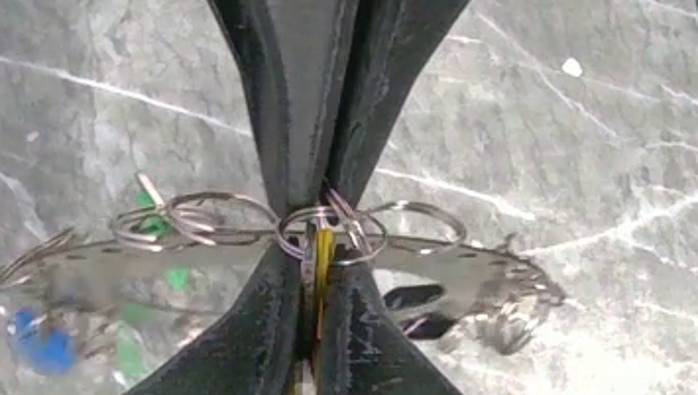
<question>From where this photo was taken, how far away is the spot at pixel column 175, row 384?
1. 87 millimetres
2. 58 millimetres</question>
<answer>1</answer>
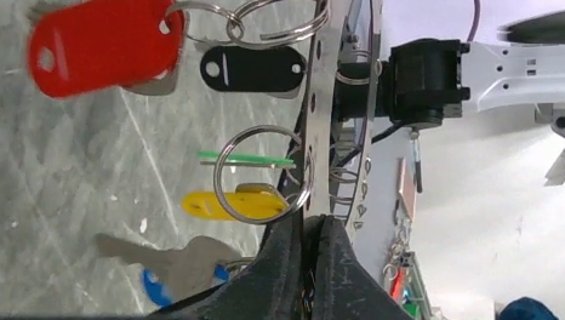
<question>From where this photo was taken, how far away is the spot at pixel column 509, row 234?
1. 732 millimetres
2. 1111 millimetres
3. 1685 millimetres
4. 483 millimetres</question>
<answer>3</answer>
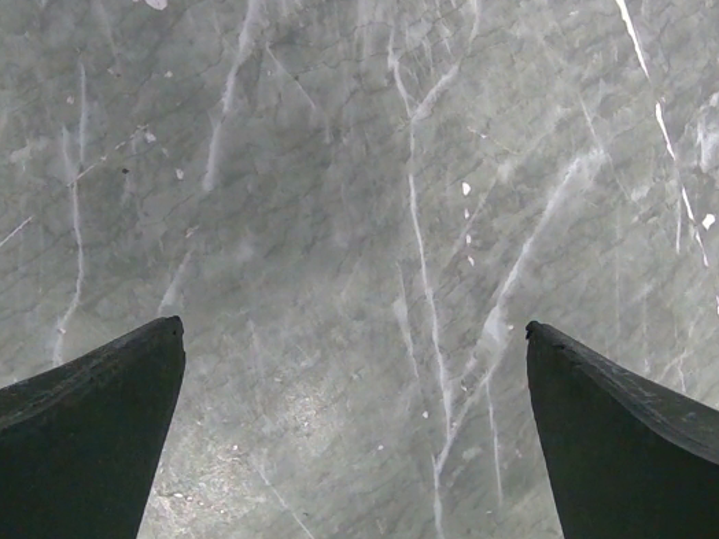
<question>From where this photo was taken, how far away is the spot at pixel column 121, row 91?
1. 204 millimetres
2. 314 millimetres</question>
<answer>1</answer>
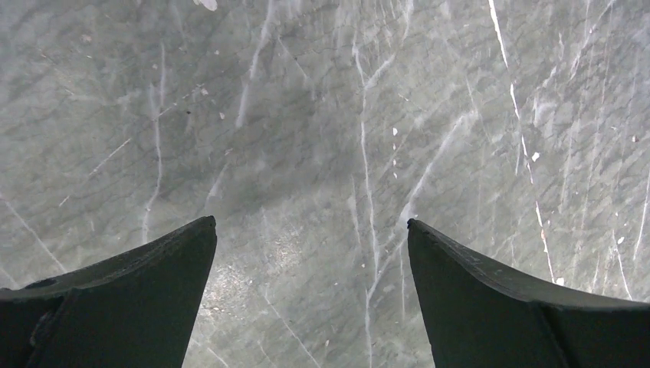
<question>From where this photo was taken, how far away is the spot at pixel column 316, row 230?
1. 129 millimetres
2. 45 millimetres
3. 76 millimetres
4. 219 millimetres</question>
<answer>4</answer>
